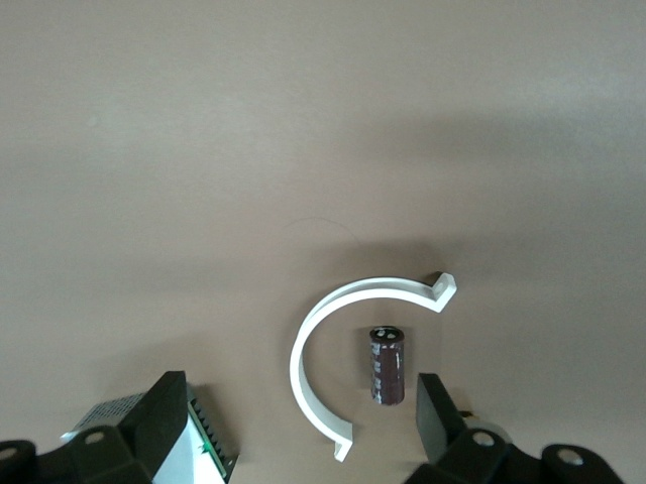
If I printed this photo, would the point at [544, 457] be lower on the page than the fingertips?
yes
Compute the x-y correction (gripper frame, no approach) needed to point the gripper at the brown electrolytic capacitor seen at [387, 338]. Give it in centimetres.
right by 6.1, then down by 2.8
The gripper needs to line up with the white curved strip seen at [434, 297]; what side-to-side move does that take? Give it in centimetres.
right by 9.6
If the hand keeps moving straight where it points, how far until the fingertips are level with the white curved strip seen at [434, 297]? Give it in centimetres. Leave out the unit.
14.9
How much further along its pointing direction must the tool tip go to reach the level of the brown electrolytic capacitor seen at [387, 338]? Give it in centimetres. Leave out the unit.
16.0
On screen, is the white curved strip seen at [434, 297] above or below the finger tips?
above
